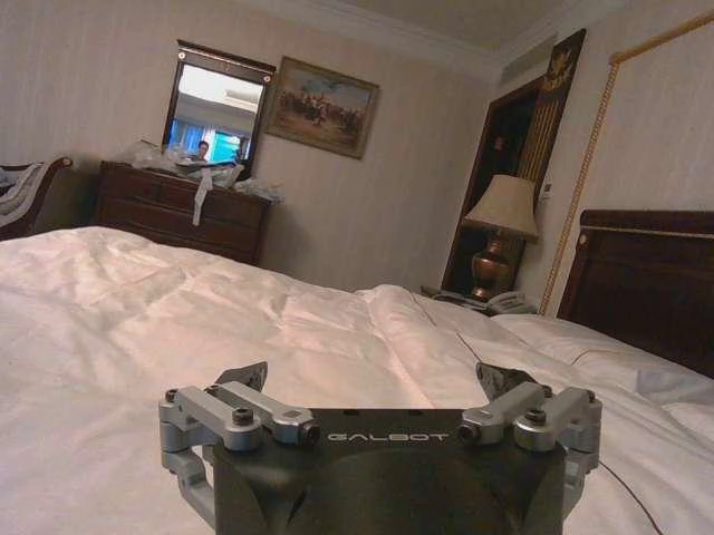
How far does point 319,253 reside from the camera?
3.784 metres

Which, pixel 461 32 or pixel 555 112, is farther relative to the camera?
pixel 461 32

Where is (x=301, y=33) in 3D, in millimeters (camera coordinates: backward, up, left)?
(-3488, 1912, 398)

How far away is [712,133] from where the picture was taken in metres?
1.587

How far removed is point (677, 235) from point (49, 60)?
4.154m

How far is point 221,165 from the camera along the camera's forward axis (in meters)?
3.174

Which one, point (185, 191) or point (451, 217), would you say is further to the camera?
point (451, 217)

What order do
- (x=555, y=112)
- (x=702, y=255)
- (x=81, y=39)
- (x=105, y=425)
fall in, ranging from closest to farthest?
(x=105, y=425), (x=702, y=255), (x=555, y=112), (x=81, y=39)

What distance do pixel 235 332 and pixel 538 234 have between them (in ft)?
7.139

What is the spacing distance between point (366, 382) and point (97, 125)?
357.5 cm

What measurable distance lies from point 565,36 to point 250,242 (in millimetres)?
2511

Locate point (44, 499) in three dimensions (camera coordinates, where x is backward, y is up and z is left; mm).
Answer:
(-357, -189, 253)

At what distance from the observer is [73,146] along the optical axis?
11.164 ft

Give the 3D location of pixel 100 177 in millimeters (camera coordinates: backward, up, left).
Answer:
(-2985, 645, 1724)

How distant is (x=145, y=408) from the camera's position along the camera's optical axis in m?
0.542

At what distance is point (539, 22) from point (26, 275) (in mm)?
3442

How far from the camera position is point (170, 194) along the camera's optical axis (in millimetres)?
3060

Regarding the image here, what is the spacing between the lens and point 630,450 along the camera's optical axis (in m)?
0.593

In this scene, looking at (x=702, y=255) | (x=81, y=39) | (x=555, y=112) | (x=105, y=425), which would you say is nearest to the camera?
(x=105, y=425)

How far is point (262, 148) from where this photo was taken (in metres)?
3.588

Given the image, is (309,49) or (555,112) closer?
(555,112)

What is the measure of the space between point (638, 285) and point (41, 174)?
10.816 feet

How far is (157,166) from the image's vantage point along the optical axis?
10.176ft
